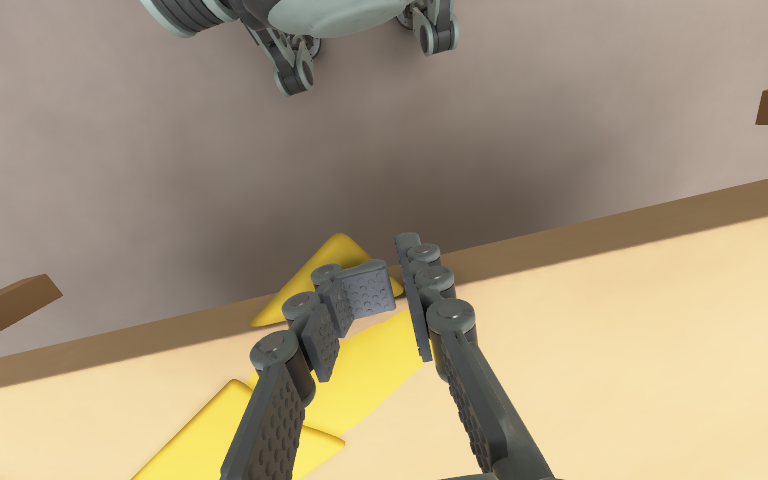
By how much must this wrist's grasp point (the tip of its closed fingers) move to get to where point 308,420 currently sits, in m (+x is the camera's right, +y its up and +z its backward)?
(-0.044, -0.097, -0.036)

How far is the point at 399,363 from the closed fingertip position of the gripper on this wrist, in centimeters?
6.1

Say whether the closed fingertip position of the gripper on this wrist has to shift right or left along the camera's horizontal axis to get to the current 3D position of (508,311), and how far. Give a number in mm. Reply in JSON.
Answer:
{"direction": "right", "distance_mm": 72}

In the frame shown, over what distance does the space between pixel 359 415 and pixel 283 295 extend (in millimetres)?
95

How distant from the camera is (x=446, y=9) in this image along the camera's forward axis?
53.2 cm

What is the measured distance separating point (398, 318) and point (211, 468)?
169mm

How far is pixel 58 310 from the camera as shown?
1.026m

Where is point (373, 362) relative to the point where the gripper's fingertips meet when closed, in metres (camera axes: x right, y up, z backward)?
(-0.003, -0.054, -0.021)

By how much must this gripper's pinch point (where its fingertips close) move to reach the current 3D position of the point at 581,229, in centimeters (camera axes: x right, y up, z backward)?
(12.1, 2.3, -2.6)

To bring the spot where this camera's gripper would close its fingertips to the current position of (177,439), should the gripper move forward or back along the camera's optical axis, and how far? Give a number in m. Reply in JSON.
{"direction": "forward", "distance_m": 0.043}

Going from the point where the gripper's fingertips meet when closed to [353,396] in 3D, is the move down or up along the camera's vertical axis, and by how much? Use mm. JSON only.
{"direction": "down", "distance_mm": 79}

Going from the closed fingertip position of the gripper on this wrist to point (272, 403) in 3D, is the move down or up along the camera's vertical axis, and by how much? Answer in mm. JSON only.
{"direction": "down", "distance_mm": 25}

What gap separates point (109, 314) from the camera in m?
1.036

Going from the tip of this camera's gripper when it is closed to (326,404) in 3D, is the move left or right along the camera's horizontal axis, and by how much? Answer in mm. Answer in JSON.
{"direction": "left", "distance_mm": 32}

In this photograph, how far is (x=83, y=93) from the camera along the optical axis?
769 millimetres

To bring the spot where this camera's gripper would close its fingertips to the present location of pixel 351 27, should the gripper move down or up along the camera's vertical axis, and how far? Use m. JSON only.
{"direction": "up", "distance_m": 0.261}

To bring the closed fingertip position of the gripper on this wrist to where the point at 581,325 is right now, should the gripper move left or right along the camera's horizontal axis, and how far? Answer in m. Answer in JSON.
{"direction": "right", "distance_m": 0.115}

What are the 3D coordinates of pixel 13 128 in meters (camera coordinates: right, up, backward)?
(-1.006, 0.303, -0.798)

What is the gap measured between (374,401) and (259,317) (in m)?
0.088

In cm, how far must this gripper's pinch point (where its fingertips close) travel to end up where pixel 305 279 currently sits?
4.1
